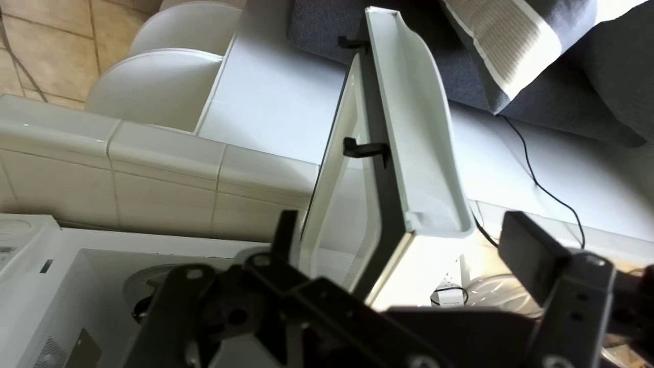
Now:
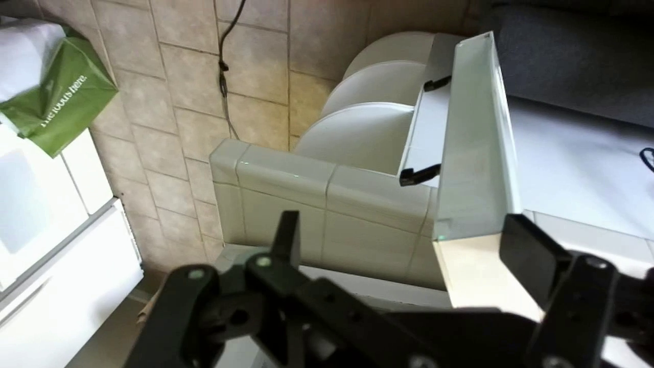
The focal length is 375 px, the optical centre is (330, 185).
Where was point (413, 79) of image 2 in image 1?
[227, 26]
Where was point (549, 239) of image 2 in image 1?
on the gripper
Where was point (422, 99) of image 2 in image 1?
[232, 49]
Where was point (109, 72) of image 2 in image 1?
out of view
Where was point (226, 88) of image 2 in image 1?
[1, 9]
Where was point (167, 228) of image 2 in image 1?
out of view
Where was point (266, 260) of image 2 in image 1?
on the gripper
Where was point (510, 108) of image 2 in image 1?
[316, 64]
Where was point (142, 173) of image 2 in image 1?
out of view
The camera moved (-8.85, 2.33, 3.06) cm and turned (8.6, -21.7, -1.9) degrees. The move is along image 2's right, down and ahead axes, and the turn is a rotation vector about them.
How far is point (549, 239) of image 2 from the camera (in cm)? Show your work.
Same point in image 1: it moves with the camera, so can't triangulate
Depth by eye ~ 13.3 cm
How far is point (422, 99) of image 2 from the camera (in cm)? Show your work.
Same point in image 1: (232, 49)
Lens distortion: small
Without the rotation = (232, 49) rotated by (-8.6, 21.7, 1.9) degrees = (381, 112)
Shift in x = 381 - 422 = -41 px
Pixels from centre = 381 - 330 = 51 px
Depth = (focal length * move right - pixels from centre * move ahead) / shift = (375 * (-8.85) - 51 * 3.06) / (-41) = (-3318.75 - 156.06) / (-41) = -3474.81 / (-41) = 84.8 cm
